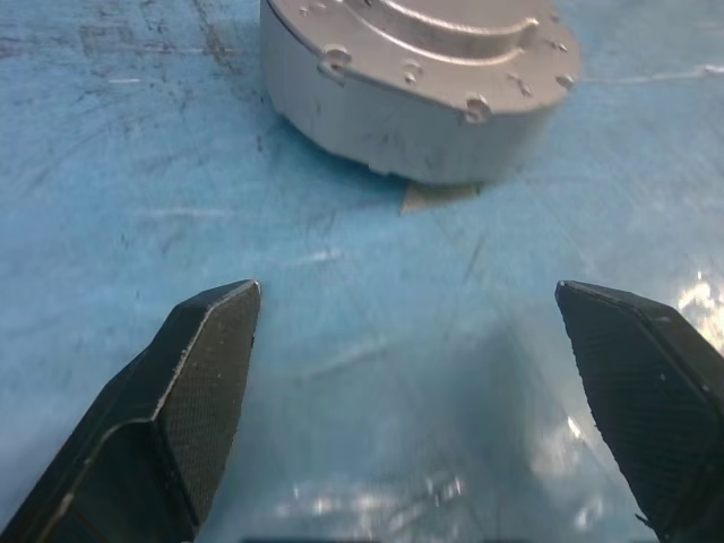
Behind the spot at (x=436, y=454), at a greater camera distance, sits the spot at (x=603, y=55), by 4.6 inches.
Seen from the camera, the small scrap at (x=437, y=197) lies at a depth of 5.4 inches.
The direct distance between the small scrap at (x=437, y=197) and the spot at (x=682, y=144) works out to 5.0 inches.
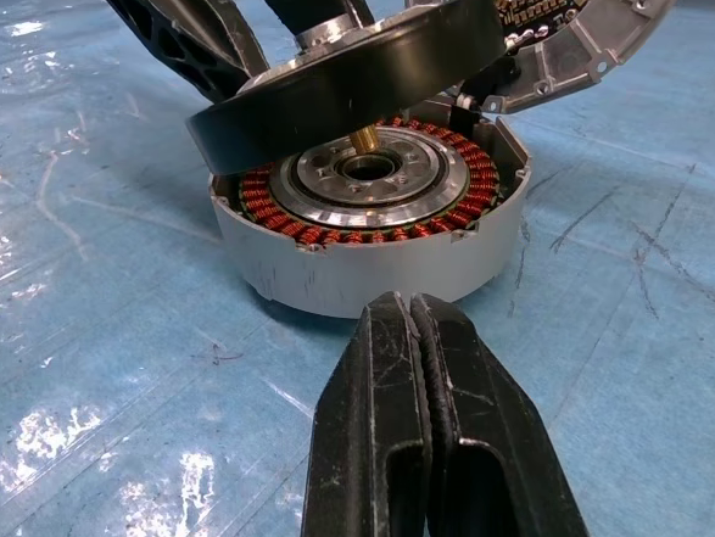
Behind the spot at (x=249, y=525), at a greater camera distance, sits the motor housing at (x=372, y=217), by 1.1 inches.
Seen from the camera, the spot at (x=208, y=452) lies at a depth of 4.4 inches.
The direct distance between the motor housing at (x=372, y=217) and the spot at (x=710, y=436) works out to 3.6 inches.
